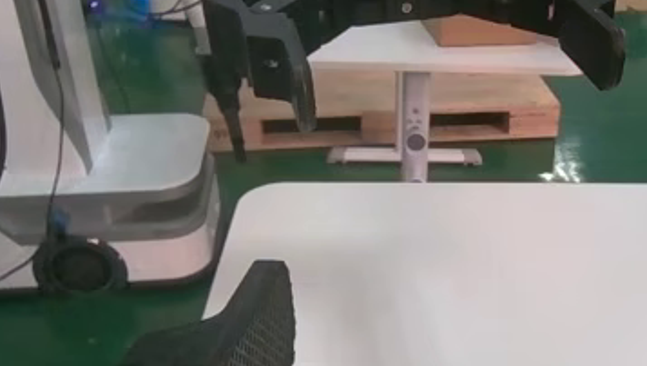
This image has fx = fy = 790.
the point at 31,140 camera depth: 5 feet
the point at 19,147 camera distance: 5 feet
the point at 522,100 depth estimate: 8 feet
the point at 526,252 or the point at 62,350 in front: the point at 526,252
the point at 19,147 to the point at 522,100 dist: 5 feet
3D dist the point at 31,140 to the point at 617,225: 4 feet
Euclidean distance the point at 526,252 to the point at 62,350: 4 feet
